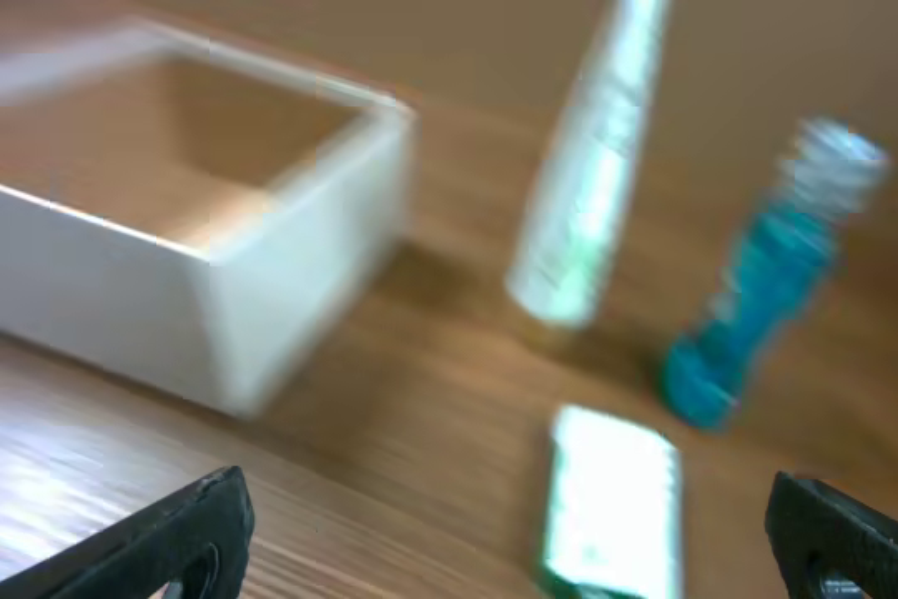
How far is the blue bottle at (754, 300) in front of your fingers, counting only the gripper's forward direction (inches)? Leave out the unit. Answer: 6.9
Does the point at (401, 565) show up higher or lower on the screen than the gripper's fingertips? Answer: lower
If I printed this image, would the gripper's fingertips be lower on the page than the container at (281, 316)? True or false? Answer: true
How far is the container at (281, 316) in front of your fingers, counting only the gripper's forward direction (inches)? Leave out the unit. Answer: 6.7
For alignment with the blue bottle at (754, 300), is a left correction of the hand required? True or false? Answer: false
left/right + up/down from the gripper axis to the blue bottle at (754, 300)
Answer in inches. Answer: right: 4.5, down: 1.7
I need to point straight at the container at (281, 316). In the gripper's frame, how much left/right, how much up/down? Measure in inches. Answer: left: 4.8, down: 2.0
